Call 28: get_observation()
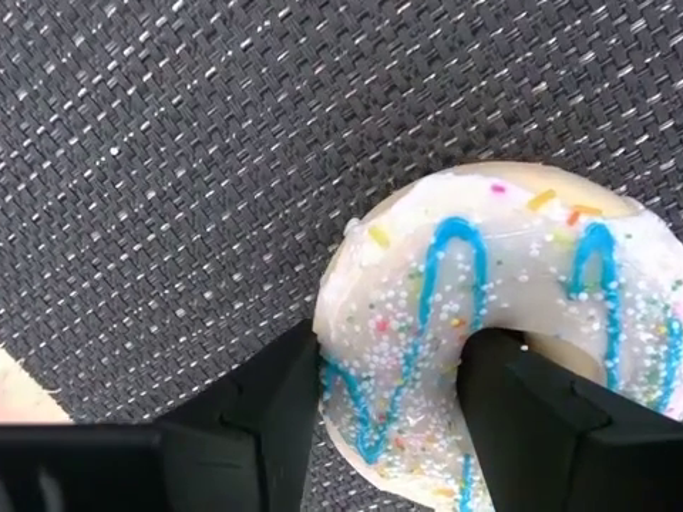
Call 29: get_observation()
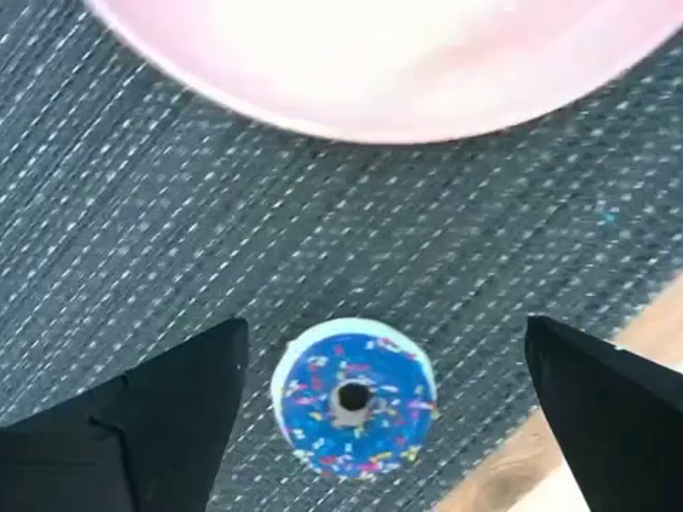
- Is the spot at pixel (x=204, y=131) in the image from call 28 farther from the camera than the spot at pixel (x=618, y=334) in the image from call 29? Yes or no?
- no
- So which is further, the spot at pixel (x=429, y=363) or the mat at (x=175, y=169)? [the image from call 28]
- the mat at (x=175, y=169)
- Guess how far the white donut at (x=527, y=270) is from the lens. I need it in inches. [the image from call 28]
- 3.4 in
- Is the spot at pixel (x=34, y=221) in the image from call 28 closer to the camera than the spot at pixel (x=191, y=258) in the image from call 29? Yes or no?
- yes
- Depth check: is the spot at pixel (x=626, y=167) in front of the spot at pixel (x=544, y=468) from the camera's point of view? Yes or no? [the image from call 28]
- no
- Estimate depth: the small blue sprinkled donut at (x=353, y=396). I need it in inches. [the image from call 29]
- 5.4 in
